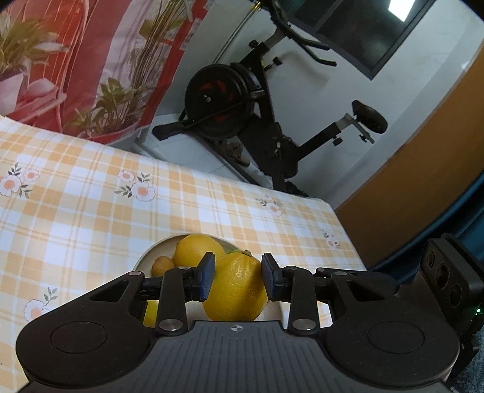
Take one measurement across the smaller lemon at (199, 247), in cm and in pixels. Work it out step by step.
Physical size ≈ 5.5 cm
Endpoints: (172, 256), (218, 242)
Apparent size = √((218 - 172)² + (256 - 242)²) = 48 px
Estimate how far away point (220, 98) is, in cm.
119.2
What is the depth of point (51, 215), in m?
0.21
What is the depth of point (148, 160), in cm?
37.3
